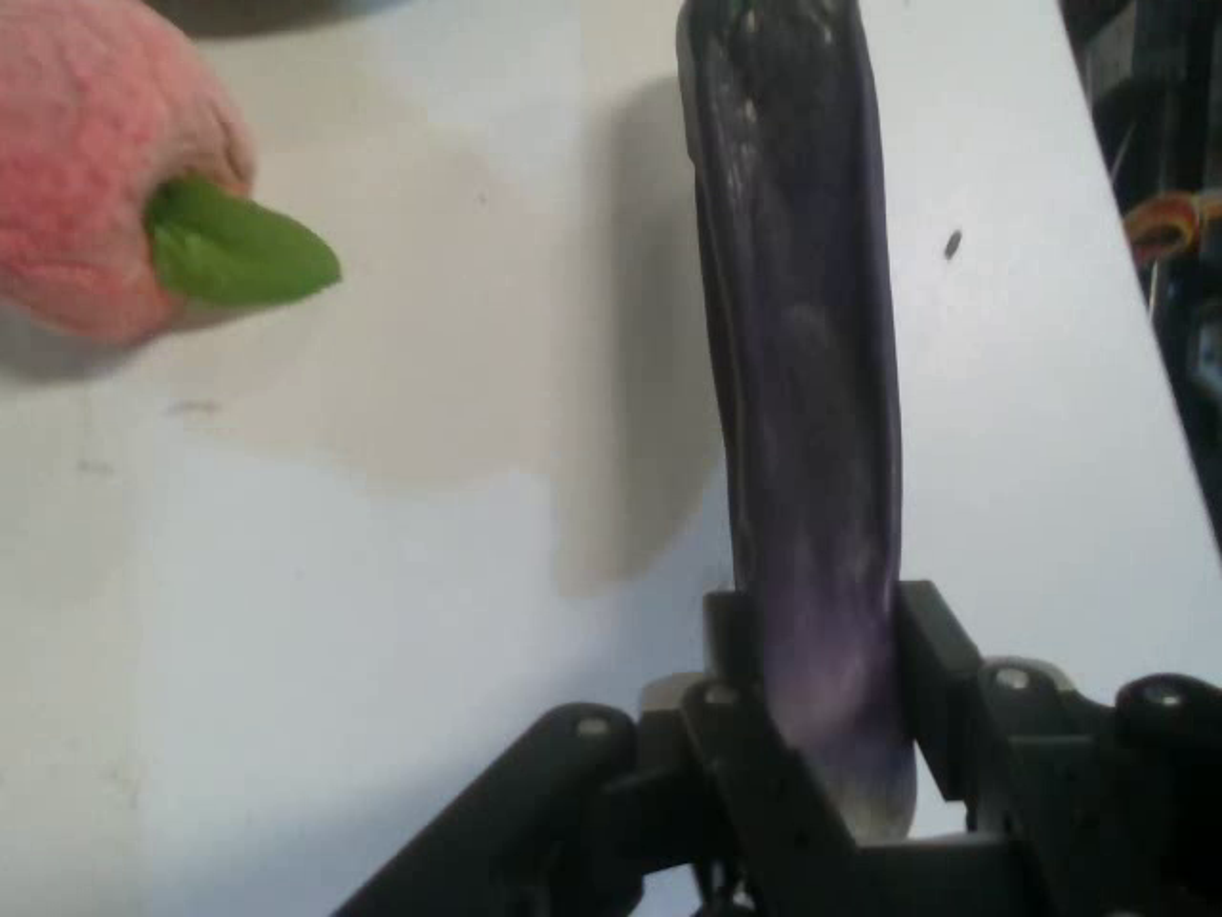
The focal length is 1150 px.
How wide is the green leaf located at (222, 249), for grasping purposes (cm)? Return JSON.
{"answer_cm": 2.4}

At what distance from the camera does the dark purple eggplant located at (774, 71) appear (cm)? Return JSON.
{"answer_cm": 18.3}

I'd like the distance from the camera to the green leaf located at (222, 249). Give it in cm. Return JSON.
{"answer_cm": 24.9}

